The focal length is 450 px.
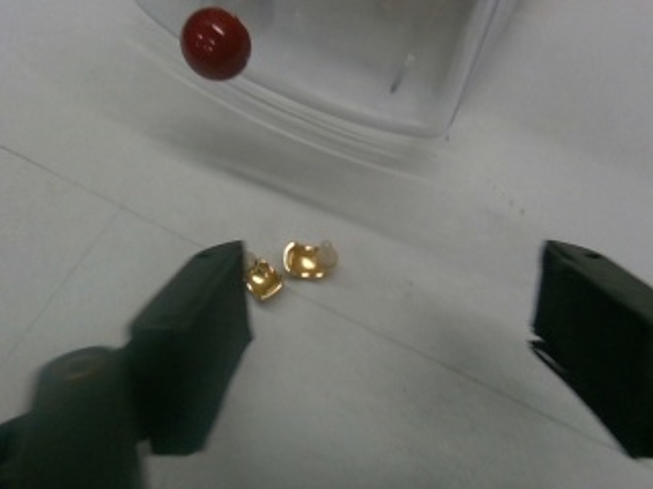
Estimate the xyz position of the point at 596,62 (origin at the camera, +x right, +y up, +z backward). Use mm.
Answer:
(102, 69, -160)

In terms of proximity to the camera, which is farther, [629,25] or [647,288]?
[629,25]

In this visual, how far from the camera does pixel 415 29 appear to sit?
16.4 cm

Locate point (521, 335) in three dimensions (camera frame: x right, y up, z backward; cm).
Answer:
(5.6, -2.6, -12.4)

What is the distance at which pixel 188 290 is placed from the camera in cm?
7.7

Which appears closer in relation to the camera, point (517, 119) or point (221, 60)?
point (221, 60)

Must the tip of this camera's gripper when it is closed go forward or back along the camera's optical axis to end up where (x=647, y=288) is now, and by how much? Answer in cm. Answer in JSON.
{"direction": "back", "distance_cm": 4.1}

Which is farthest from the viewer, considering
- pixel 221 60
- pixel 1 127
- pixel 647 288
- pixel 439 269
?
pixel 1 127

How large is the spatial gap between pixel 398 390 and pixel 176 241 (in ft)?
0.258

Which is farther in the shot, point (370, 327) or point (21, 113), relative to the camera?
point (21, 113)

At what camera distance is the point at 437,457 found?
11.4cm

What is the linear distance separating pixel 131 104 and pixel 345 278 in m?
0.096

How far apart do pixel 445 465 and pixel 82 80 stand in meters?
0.170

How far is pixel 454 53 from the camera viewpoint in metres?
0.161

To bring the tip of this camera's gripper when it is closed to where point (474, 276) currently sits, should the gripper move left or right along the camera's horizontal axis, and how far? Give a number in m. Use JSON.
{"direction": "right", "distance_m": 0.029}

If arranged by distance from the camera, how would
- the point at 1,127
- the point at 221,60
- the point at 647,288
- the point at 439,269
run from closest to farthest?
the point at 647,288 → the point at 221,60 → the point at 439,269 → the point at 1,127

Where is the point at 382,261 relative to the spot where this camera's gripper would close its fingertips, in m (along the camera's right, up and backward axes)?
(0.002, 0.001, -0.021)

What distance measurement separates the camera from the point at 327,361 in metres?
0.123

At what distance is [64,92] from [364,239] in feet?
0.381

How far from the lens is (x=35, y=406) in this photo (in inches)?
2.25

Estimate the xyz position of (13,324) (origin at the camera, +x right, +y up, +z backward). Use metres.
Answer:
(-0.088, -0.023, -0.129)

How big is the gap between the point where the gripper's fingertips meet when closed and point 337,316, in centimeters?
2.5

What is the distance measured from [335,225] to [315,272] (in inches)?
0.67

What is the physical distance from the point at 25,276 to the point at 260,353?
0.241 feet

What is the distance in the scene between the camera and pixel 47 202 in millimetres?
143

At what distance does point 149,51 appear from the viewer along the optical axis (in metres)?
0.163

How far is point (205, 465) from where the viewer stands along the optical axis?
0.115m
